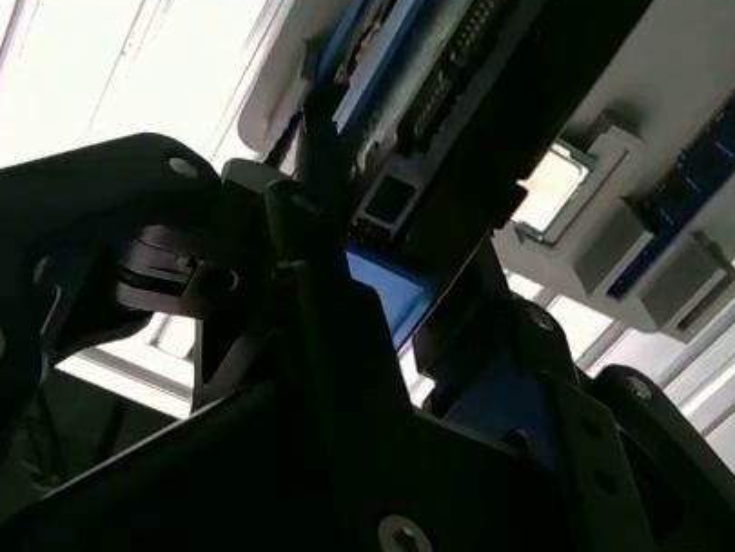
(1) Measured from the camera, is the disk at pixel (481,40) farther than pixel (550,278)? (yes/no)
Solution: no
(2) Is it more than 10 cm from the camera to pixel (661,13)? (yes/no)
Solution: yes
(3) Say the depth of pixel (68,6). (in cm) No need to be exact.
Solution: approximately 25 cm
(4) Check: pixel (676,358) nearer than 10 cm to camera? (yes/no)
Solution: no
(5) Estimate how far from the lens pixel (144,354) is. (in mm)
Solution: approximately 338 mm
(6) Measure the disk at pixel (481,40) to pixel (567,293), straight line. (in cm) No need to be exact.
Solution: approximately 22 cm
